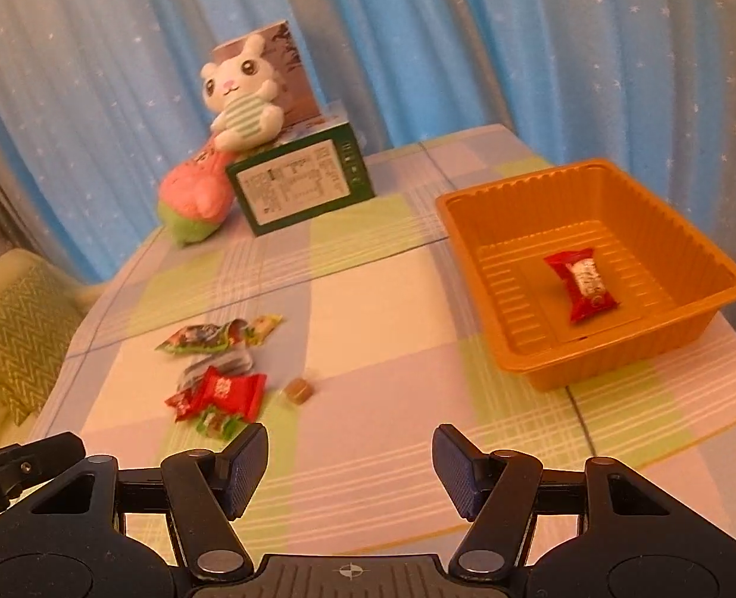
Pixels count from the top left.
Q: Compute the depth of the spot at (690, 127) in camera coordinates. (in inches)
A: Along the camera's viewing axis, the spot at (690, 127) is 30 in out.
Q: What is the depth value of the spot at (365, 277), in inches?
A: The estimated depth of the spot at (365, 277) from the camera is 20 in.
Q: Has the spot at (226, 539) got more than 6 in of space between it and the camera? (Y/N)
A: N
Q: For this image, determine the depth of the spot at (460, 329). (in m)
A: In camera coordinates, the spot at (460, 329) has a depth of 0.40 m.
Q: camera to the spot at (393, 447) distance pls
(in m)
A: In this image, the depth of the spot at (393, 447) is roughly 0.32 m.
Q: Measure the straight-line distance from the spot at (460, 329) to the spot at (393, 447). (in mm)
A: Going straight from the spot at (460, 329) to the spot at (393, 447) covers 132 mm.
